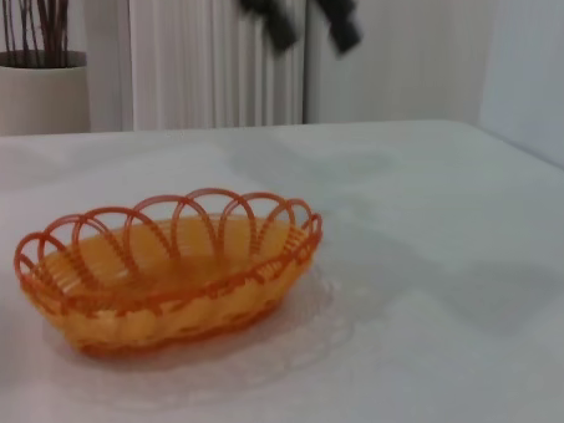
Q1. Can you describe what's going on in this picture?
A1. An empty oval orange basket with a looped rim sits on a white surface. Behind it are pale vertical folds like a curtain and a light-coloured pot with dark stems. Two blurry dark gripper tips hang into view from the top.

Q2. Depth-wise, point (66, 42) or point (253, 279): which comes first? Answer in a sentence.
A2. Point (253, 279) is the nearer one.

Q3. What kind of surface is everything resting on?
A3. A smooth white tabletop

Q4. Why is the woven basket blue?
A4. The basket isn't blue; it's orange with a darker reddish-orange looped rim.

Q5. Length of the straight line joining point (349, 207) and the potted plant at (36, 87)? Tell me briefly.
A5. About 1.98m apart.

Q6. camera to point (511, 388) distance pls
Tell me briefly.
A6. Close to 0.37m.

